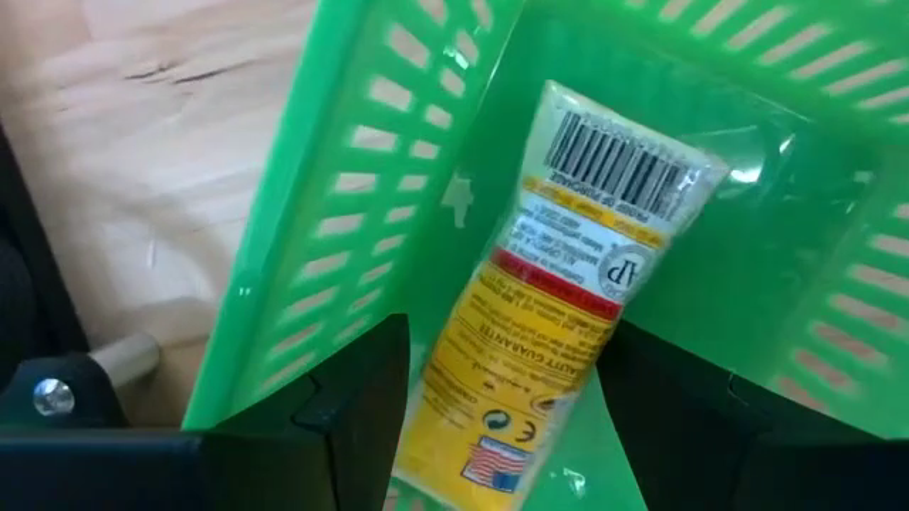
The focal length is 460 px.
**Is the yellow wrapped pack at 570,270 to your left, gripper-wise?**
No.

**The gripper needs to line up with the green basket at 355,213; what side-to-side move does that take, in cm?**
left: 2.7

